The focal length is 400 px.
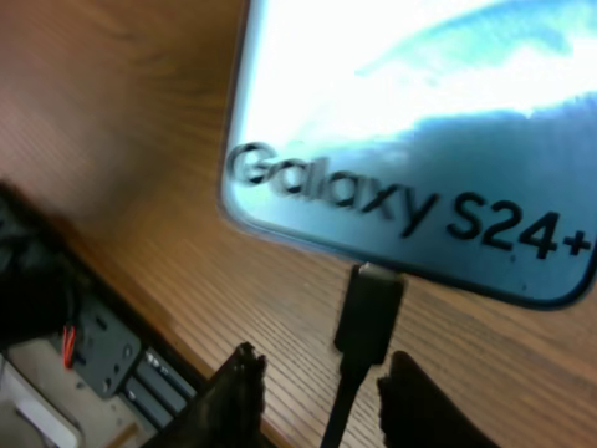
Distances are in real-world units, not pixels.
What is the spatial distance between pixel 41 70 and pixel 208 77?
0.190 meters

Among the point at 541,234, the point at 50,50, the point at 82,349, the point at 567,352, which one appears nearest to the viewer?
the point at 541,234

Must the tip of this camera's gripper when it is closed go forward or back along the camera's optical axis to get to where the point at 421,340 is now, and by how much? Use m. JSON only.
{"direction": "forward", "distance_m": 0.192}

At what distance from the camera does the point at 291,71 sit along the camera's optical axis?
76 mm

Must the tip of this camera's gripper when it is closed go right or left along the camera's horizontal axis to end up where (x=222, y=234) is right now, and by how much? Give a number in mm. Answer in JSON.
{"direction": "left", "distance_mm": 71}

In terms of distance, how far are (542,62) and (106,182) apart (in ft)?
1.284

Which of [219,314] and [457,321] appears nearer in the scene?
[457,321]

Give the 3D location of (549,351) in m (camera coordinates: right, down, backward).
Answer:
(0.168, 0.085, -0.256)

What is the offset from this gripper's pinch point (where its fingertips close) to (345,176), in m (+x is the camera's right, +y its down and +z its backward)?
(0.001, -0.044, 0.018)

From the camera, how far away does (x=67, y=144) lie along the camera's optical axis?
40.4cm

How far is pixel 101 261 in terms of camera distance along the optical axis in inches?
15.41

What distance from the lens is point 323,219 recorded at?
3.12 inches

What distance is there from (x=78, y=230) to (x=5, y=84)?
17.7 centimetres

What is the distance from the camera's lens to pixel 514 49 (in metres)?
0.064

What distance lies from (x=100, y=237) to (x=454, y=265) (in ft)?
1.255

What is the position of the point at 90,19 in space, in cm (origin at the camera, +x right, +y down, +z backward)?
(-19.5, -19.3, -39.2)

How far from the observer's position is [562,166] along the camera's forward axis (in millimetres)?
64

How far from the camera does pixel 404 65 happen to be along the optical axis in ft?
0.229

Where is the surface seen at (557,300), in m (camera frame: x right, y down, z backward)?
(0.046, 0.014, -0.068)

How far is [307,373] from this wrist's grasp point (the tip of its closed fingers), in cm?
23.9

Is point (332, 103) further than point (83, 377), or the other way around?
point (83, 377)

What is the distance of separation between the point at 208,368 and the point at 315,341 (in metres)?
0.102

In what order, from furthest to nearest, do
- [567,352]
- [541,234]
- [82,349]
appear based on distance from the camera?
[82,349]
[567,352]
[541,234]

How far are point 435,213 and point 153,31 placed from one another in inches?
14.65

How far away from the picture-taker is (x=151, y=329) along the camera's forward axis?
37.3cm

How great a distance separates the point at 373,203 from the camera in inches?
2.99
